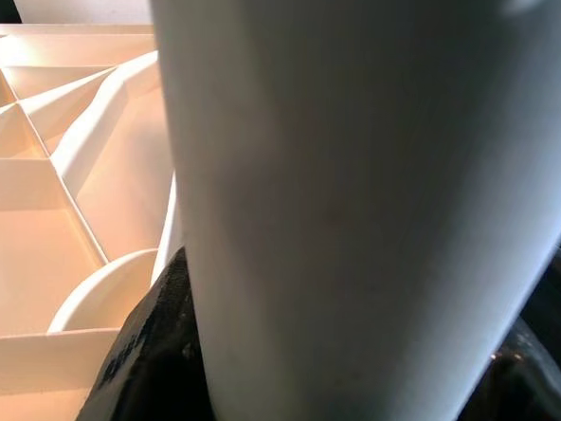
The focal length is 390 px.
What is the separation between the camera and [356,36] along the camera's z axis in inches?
1.58

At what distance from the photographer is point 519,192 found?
2.02 inches

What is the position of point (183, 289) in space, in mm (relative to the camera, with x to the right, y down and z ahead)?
(-17, 14, 67)

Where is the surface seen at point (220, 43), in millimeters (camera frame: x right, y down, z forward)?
(-8, -22, 49)

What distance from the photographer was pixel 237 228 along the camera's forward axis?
0.054 meters

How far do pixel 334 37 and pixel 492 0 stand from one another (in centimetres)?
1.6

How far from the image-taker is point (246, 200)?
2.03 inches

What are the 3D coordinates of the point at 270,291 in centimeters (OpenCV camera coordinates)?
(-0.1, 1.1, 5.4)

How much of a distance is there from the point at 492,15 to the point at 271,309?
44 mm

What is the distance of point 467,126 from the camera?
0.140ft

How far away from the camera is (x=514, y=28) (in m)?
0.040

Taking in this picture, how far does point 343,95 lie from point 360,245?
0.018m

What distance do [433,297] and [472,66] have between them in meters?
0.029

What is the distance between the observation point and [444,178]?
0.147ft

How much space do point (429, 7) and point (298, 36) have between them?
1.4 cm

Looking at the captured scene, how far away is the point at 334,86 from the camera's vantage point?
4.2cm

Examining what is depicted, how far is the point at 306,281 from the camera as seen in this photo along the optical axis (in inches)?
2.04
